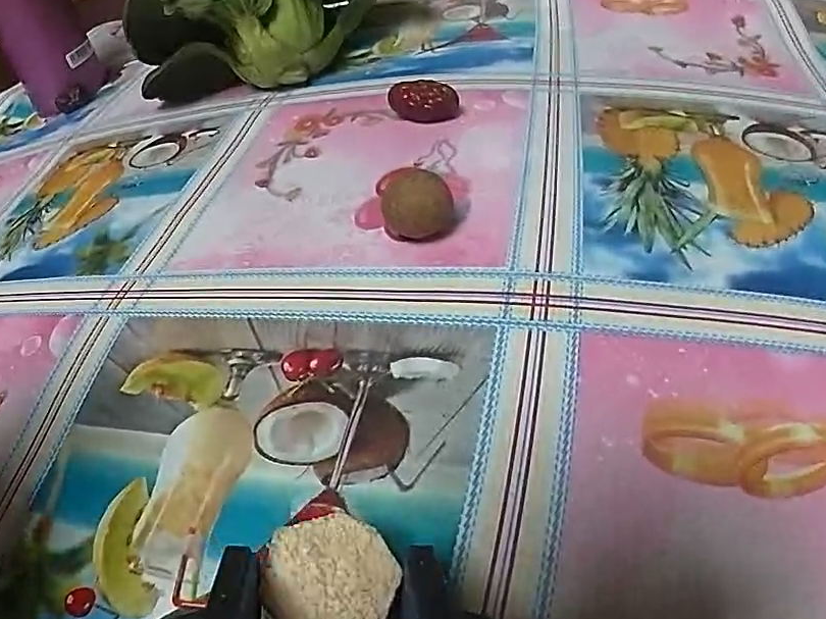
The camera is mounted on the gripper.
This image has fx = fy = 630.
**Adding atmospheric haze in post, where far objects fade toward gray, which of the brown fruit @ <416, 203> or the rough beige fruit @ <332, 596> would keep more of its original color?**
the rough beige fruit

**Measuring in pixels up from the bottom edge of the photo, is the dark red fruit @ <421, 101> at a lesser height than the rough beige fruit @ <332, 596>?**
no

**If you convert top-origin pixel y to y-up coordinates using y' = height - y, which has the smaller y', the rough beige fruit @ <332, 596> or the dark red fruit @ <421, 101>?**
the rough beige fruit

